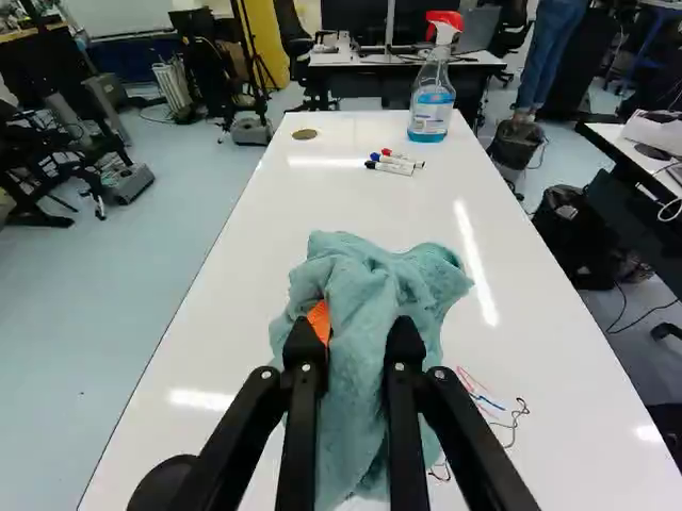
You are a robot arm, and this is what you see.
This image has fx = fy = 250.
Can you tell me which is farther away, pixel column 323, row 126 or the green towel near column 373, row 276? pixel column 323, row 126
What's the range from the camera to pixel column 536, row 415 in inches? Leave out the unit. 11
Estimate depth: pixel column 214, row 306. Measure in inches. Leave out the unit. 15
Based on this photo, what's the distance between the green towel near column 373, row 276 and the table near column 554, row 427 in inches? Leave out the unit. 11
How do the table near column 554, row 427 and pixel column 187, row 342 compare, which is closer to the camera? table near column 554, row 427
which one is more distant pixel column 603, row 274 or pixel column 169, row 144 pixel column 169, row 144
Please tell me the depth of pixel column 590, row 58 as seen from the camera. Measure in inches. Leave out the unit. 87
